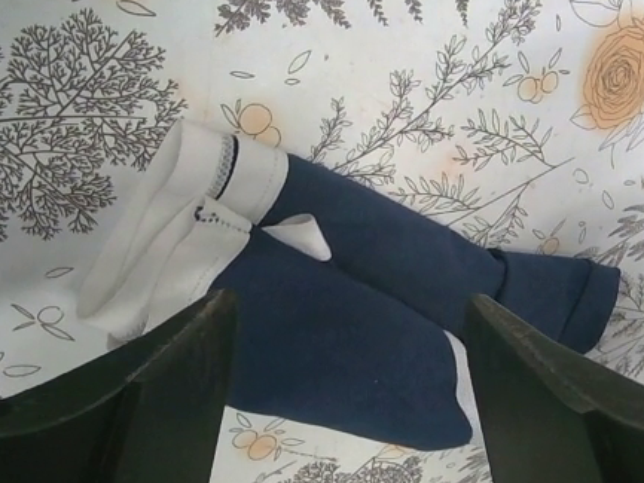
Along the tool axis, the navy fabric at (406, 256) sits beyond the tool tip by 1.9 in.
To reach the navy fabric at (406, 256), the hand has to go right.
